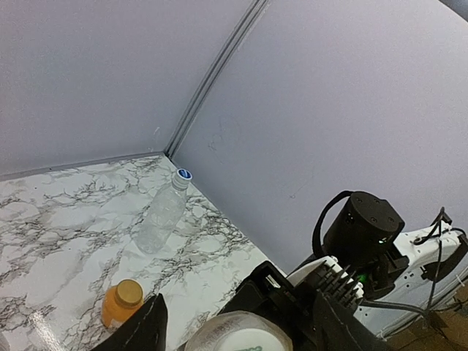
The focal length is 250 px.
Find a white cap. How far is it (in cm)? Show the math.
Position in the image: (183, 177)
Edge pixels: (177, 187), (186, 170)
Size in pixels = sqrt((186 - 177)^2 + (187 - 170)^2) = 19 px
Physical size ≈ 3.4 cm
Depth = focal length * physical size / size in pixels = 250 * 3.4 / 19 = 44.7 cm
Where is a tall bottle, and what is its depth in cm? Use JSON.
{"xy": [166, 210], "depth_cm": 44.5}
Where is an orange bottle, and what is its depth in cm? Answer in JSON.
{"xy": [122, 301], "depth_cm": 28.6}
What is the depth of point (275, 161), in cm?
73.4
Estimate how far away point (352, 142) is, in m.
0.61
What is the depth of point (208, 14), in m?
0.58
